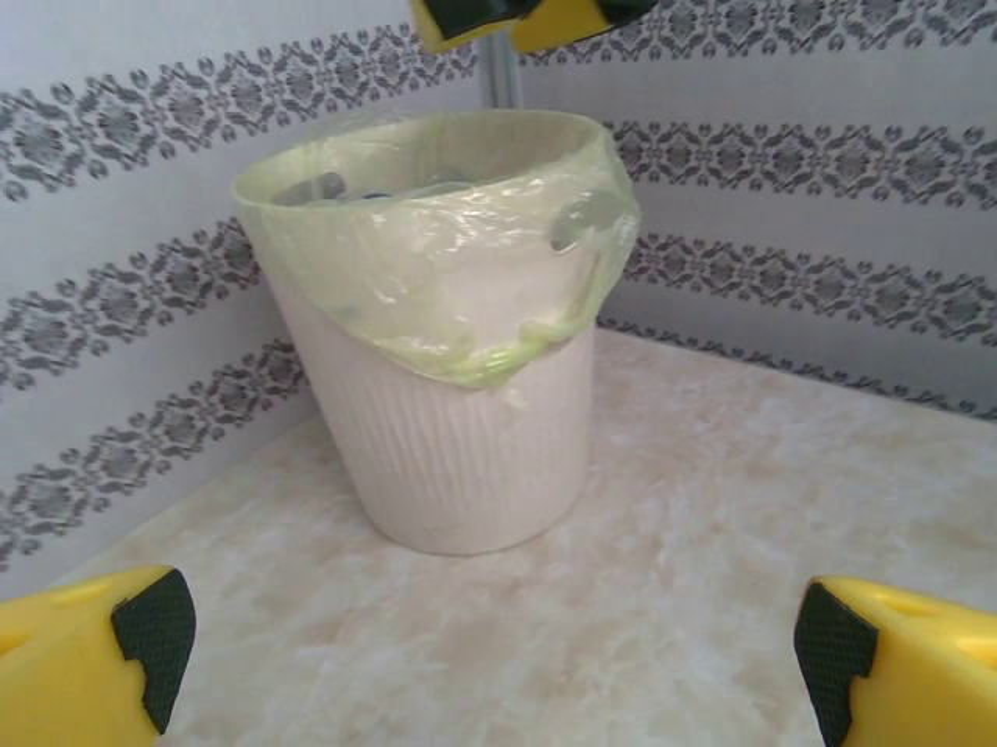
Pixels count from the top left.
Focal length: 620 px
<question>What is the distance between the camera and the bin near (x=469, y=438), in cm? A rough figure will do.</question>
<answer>Roughly 42 centimeters.</answer>
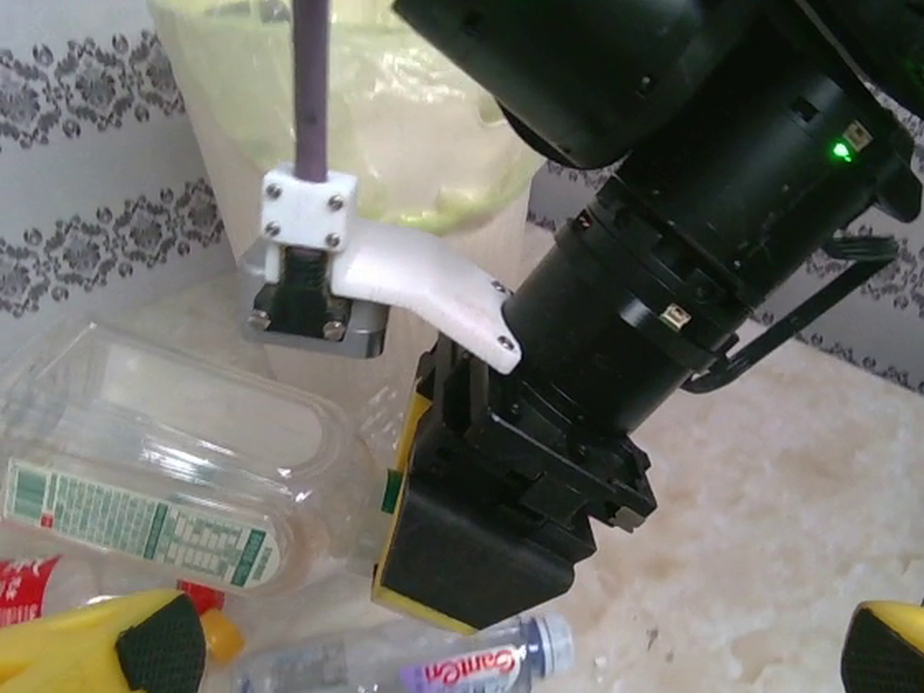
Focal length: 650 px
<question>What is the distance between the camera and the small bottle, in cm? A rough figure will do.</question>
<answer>Roughly 37 centimeters.</answer>
